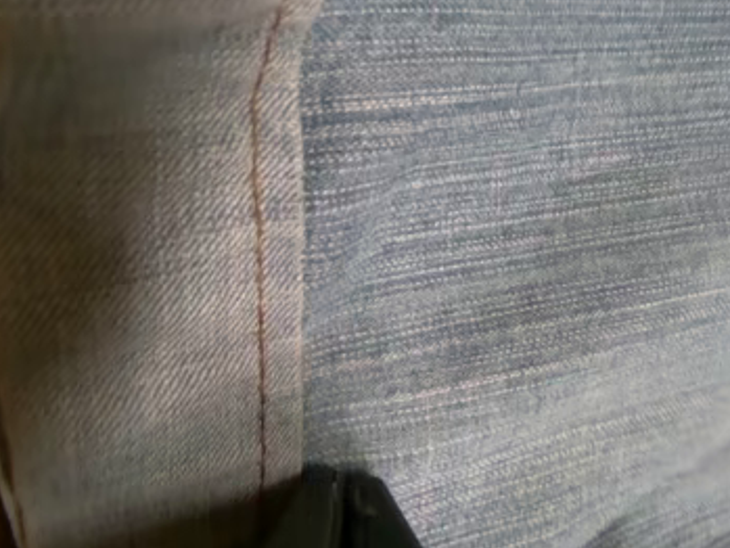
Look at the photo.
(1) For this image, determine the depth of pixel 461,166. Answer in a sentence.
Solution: It's roughly 105 mm from the lens.
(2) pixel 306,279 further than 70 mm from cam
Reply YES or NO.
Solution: YES
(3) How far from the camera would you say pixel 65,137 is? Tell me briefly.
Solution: About 76 mm.
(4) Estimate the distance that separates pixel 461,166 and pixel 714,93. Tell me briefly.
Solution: Straight line: 59 mm.
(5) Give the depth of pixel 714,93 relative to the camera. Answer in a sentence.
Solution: It's about 128 mm away.
